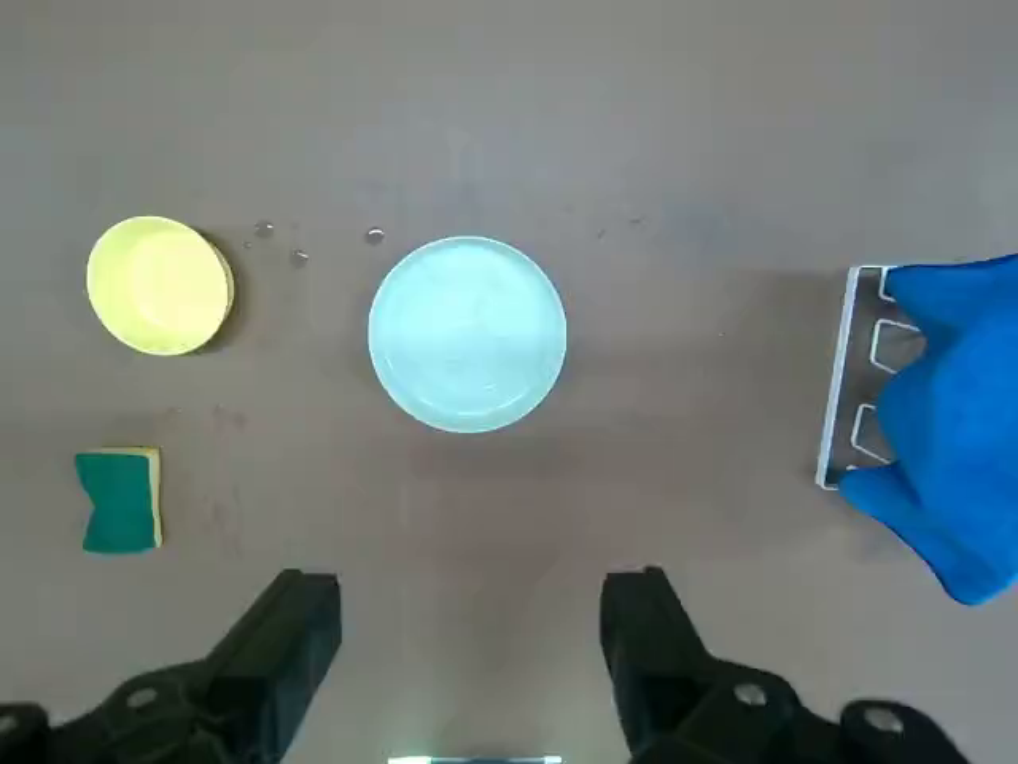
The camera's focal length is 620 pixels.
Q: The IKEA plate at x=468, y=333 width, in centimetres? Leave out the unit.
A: 18.4
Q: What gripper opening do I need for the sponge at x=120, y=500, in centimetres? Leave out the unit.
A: 6.7
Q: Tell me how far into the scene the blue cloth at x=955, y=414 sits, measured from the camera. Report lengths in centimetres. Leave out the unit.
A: 46.4
